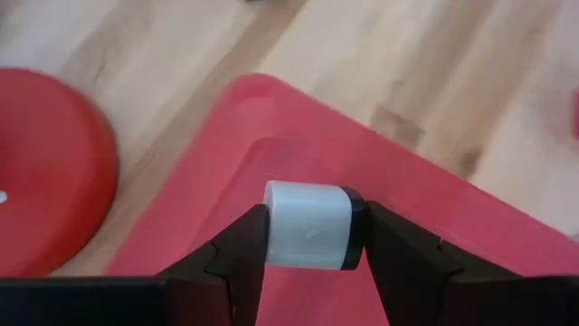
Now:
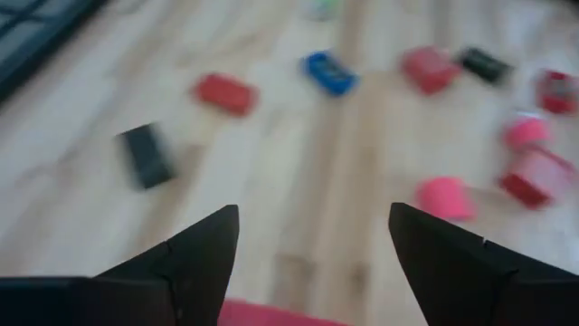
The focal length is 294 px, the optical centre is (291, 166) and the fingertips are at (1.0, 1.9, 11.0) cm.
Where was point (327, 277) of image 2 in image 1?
[431, 149]
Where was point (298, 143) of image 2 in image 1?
out of view
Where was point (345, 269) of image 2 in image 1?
[454, 148]
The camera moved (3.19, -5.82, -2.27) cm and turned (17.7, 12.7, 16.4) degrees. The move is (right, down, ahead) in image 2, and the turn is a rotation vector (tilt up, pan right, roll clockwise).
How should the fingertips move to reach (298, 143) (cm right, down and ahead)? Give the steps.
Match in image 1: out of view, so can't triangulate
Depth ≈ 32.6 cm
Right of the camera = (x - centre x) * depth / focal length = (298 - 291) * 32.6 / 294 = 0.8 cm
Down from the camera = (y - centre y) * depth / focal length = (143 - 166) * 32.6 / 294 = -2.6 cm
Offset = (right, down, depth) - fingertips = (0.8, -2.6, 32.6) - (1.0, 1.9, 11.0) = (-0.2, -4.5, 21.6) cm
Would the fingertips close on that exact spot? no
